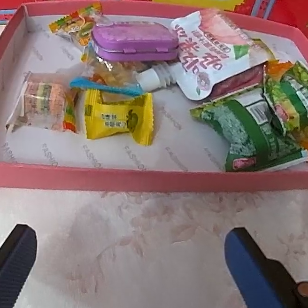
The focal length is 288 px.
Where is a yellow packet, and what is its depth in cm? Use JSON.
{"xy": [117, 120], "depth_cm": 17.2}
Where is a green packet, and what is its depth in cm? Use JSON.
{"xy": [253, 137], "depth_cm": 15.5}
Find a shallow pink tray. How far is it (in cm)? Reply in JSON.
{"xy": [154, 178], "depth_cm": 14.7}
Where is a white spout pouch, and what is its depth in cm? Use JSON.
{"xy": [204, 54], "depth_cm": 19.3}
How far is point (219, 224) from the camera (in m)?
0.160
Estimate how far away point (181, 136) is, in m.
0.192
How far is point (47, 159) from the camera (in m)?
0.175
